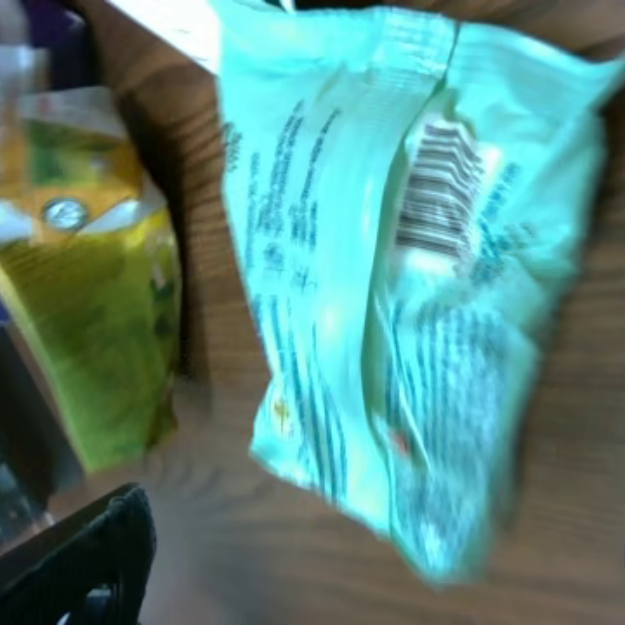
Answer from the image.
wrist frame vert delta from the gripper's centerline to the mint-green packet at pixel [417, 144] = Up by 5.8 cm.
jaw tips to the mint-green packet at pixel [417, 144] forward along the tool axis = 1.8 cm.
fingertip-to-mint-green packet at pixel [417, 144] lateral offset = Right by 0.5 cm.
